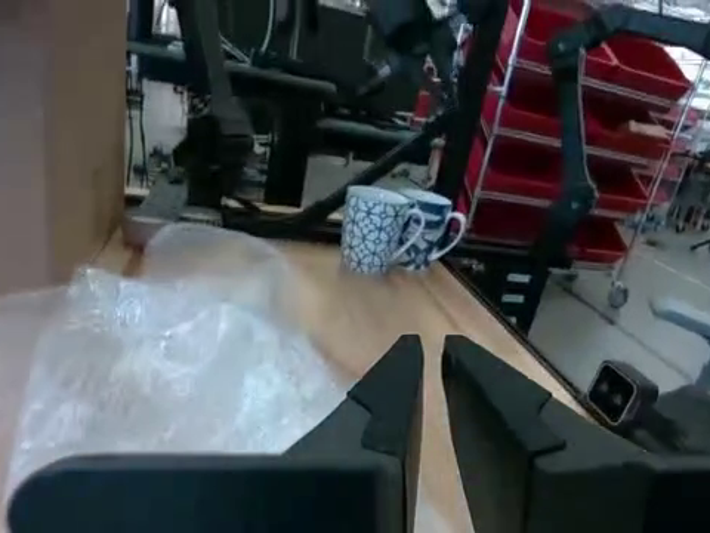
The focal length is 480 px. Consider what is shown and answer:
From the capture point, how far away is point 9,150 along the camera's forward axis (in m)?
0.371

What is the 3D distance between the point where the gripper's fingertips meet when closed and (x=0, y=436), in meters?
0.281

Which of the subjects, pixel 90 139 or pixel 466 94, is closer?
pixel 90 139

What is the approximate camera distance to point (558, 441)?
0.058 meters

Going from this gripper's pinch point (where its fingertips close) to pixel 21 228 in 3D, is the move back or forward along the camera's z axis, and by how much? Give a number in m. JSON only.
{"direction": "forward", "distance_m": 0.293}

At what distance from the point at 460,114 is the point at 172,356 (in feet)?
1.890

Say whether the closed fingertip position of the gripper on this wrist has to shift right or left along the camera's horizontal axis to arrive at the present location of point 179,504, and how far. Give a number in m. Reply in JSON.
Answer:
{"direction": "left", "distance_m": 0.031}

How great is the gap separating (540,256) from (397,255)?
328 mm

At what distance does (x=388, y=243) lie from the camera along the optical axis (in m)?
0.692

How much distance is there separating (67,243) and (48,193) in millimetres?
62

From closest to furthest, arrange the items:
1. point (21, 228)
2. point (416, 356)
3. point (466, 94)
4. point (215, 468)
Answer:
point (215, 468) < point (416, 356) < point (21, 228) < point (466, 94)

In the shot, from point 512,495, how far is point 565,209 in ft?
2.773

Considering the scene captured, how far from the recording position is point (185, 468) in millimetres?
35

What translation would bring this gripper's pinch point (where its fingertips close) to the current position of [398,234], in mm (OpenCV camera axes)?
(46, -67, 589)

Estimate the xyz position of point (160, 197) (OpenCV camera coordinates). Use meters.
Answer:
(-0.250, -0.089, 0.637)

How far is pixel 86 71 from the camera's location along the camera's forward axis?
1.435ft

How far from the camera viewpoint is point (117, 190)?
59.5cm

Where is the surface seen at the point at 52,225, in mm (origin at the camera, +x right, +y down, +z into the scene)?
(-249, -33, 412)

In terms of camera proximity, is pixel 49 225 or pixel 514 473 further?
pixel 49 225

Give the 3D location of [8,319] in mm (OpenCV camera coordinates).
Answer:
(-257, 39, 372)

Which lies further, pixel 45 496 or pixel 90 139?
pixel 90 139

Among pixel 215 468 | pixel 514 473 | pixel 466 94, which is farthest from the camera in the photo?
pixel 466 94

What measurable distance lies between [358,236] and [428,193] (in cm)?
16.1

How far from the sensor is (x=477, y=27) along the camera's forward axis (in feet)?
2.209

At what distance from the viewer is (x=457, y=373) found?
88mm

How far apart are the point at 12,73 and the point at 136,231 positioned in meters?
0.224

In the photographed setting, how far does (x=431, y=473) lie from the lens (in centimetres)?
30.3
